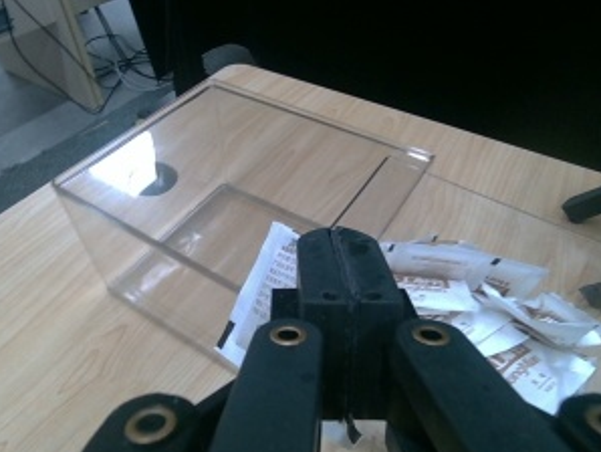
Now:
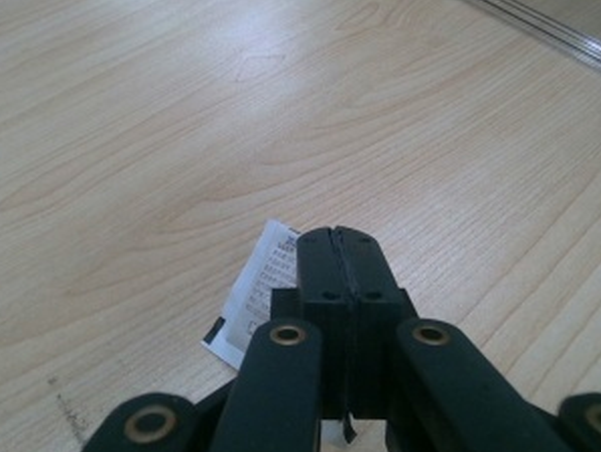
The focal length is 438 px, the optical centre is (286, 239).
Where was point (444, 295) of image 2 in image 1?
out of view
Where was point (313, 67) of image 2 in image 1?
[30, 450]
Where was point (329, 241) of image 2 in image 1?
on the gripper
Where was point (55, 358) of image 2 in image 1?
out of view
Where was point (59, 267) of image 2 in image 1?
out of view
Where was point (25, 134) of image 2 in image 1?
out of view
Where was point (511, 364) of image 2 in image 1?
out of view
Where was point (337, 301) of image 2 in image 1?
on the gripper
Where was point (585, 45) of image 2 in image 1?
hidden
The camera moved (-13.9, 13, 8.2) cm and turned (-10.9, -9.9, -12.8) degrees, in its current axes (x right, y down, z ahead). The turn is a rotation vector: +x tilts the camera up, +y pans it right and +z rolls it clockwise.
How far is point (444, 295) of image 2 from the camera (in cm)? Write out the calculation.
In image 1: out of view, so can't triangulate
Depth ≈ 15.8 cm
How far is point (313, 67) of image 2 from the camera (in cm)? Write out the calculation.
In image 1: (30, 450)
Lens distortion: small
With the camera's turn undone = (30, 450) rotated by (10.9, 9.9, 12.8) degrees = (108, 298)
Shift in y = 298 − 67 = 231 px
Pixels from centre = 298 − 239 = 59 px
Depth = (focal length × move down − pixels from centre × move ahead) / shift = (438 × 13 − 59 × 8.2) / 231 = (5694 − 483.8) / 231 = 5210.2 / 231 = 22.6 cm
